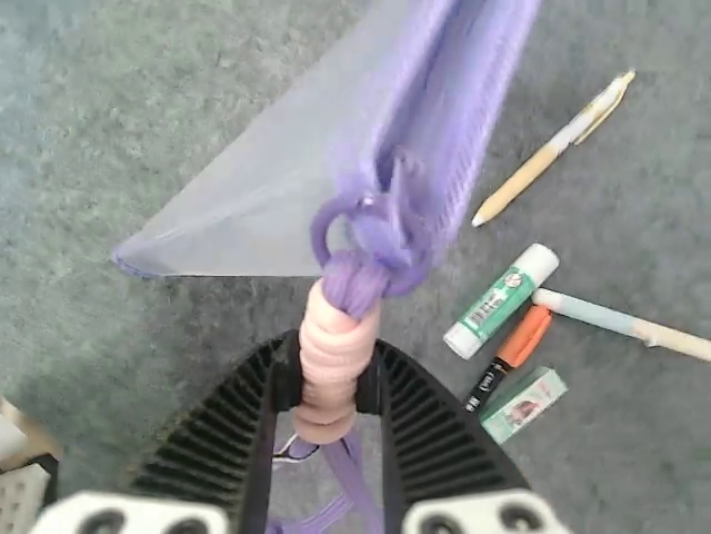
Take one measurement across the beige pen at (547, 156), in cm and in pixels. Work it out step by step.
Real span ≈ 14.8 cm
Edge pixels: (473, 226), (634, 77)
Span in the image = √((634 - 473)² + (226 - 77)²) = 219 px
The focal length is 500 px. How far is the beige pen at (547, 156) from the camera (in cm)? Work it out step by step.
Depth = focal length × real span / span in the image = 500 × 14.8 / 219 = 33.8 cm
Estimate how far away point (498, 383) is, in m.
0.30
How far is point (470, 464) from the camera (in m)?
0.09
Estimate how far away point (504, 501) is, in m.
0.07
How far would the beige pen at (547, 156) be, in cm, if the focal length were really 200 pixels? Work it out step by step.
Depth = focal length × real span / span in the image = 200 × 14.8 / 219 = 13.5 cm
